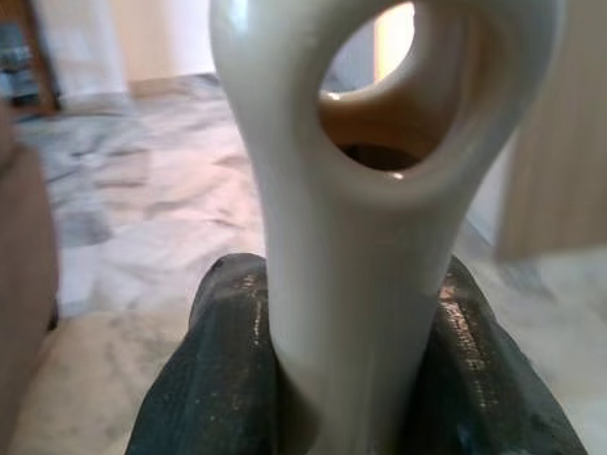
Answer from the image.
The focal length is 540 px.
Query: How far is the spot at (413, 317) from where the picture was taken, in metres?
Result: 0.060
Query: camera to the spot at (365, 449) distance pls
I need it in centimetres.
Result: 7.3
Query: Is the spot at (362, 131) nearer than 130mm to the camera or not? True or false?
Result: True
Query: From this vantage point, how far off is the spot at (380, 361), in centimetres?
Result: 6.2
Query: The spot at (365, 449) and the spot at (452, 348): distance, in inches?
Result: 0.8
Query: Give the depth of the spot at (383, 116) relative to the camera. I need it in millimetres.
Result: 65
